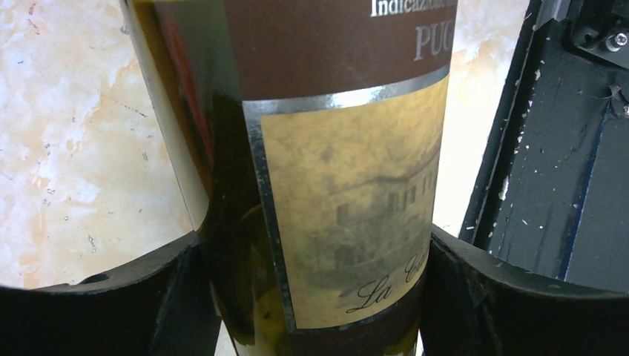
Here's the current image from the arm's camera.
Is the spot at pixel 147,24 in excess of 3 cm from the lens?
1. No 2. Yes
2. Yes
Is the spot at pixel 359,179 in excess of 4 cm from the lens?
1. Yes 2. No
1. Yes
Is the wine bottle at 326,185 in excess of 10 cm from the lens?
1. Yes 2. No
2. No
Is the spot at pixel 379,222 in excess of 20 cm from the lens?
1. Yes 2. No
2. No
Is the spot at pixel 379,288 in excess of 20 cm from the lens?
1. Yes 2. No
2. No
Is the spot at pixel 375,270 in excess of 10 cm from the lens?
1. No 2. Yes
1. No
